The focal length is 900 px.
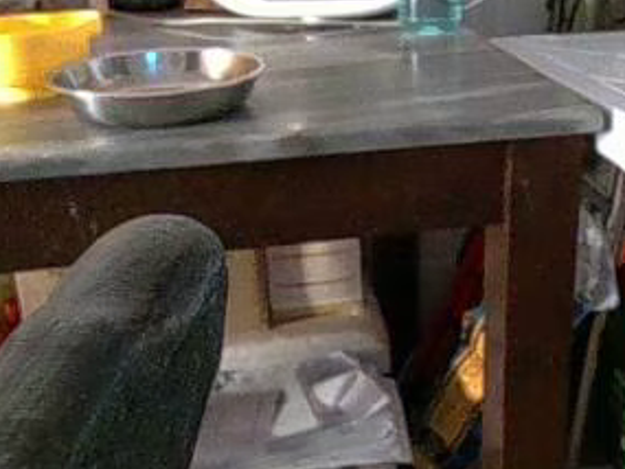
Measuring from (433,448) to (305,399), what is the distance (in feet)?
0.780

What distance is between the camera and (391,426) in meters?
1.085

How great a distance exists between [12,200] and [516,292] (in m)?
0.398

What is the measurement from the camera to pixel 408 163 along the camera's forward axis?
69.3cm

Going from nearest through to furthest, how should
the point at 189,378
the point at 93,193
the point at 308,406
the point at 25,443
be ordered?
the point at 25,443 → the point at 189,378 → the point at 93,193 → the point at 308,406

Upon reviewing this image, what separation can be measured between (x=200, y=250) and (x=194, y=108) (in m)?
0.582

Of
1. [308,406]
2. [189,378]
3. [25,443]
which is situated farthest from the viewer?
[308,406]

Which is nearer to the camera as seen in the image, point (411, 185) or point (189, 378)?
point (189, 378)

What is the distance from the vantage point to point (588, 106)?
0.672m

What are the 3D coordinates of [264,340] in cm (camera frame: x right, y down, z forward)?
(-6.3, 14.3, 123.0)

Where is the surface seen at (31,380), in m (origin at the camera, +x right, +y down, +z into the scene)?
(-0.021, 0.011, 0.073)

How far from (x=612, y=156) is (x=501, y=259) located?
134 millimetres

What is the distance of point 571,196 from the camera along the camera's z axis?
71.7 cm

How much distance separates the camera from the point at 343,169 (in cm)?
69.0

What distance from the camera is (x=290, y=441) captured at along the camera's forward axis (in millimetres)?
1081

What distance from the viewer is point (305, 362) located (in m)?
1.202

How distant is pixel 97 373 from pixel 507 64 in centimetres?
79.2

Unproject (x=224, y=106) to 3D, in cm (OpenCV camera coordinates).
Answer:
(-6.4, -9.6, 68.1)

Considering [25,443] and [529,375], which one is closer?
[25,443]

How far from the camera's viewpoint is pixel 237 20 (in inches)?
40.84

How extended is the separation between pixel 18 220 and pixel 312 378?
0.566m

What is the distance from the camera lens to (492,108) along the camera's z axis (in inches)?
26.91
